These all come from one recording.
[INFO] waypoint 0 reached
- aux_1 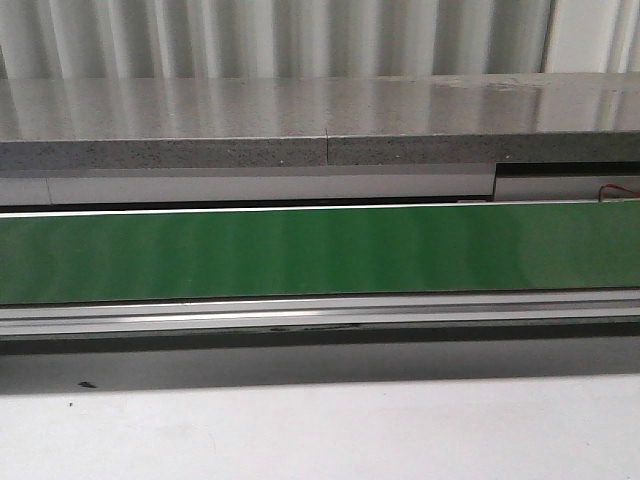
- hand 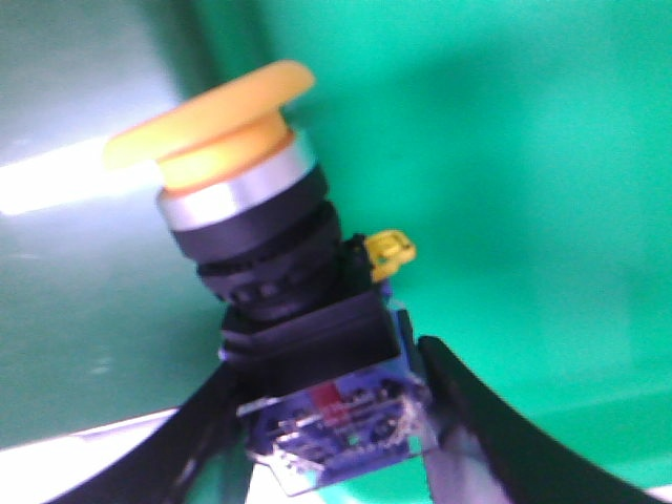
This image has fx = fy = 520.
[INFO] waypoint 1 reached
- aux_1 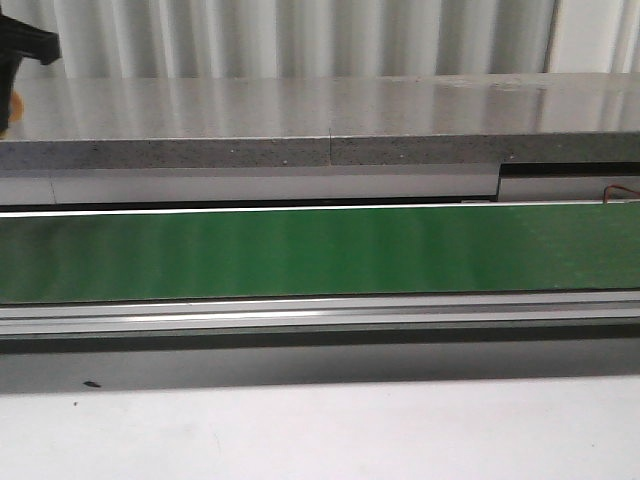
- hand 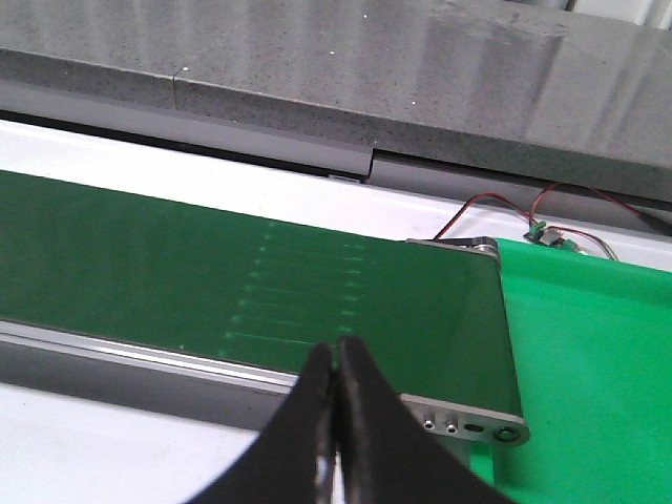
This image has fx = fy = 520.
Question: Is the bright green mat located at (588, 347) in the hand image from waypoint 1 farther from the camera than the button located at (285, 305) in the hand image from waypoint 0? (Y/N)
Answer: Y

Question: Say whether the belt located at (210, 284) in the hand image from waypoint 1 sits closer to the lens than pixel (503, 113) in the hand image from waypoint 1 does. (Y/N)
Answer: Y

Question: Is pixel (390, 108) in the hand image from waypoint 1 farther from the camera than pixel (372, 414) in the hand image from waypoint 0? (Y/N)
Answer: Y

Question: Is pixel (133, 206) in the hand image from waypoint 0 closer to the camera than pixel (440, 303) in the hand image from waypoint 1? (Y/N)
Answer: Y

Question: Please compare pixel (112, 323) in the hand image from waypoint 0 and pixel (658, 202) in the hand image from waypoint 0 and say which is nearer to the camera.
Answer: pixel (112, 323) in the hand image from waypoint 0

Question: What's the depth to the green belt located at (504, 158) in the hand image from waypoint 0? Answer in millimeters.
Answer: about 188 mm

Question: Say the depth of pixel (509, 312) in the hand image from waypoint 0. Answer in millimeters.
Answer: about 208 mm

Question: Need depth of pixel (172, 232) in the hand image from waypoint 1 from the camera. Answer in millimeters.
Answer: about 400 mm

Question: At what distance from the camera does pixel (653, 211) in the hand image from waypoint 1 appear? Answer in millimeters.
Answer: about 583 mm

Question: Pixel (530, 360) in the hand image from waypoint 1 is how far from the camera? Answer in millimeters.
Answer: about 425 mm

